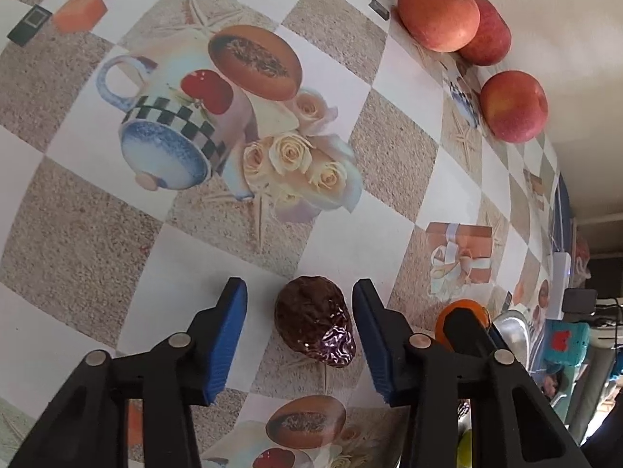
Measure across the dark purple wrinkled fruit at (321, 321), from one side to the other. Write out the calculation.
Real size ≈ 3.1 cm
Edge pixels: (276, 329), (350, 317)
Size in pixels = √((350 − 276)² + (329 − 317)²) = 75 px
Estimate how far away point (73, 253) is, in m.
0.09
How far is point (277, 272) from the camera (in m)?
0.13
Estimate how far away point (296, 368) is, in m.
0.13
